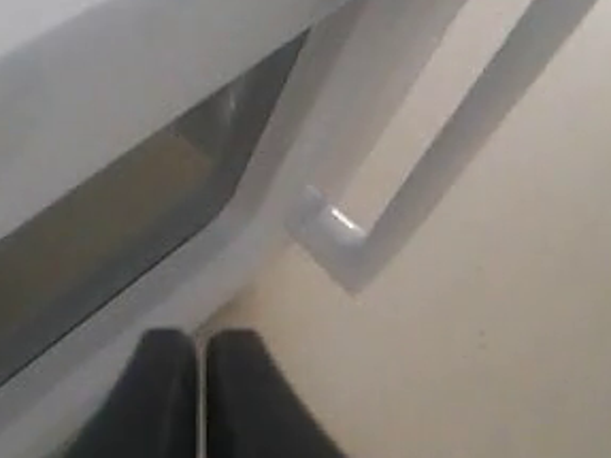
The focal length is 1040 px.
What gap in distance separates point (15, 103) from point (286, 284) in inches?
12.65

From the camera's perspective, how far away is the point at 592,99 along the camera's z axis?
1.762 ft

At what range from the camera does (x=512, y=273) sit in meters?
0.467

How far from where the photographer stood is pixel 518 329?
453mm

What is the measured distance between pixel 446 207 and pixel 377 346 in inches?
3.15

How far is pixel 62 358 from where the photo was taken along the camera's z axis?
0.818 ft

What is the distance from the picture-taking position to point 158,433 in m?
0.091

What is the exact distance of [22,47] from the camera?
0.105 m

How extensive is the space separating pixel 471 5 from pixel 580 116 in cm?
8.0

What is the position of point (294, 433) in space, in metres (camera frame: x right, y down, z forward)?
(-0.001, 0.018, 0.092)

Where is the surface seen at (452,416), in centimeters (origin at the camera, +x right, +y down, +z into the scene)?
(5.7, 7.3, 42.3)

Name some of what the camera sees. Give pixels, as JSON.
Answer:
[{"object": "bar handle", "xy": [533, 7]}]

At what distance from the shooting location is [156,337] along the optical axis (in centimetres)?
11.1

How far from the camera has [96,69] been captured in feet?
0.395

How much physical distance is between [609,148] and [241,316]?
213 millimetres
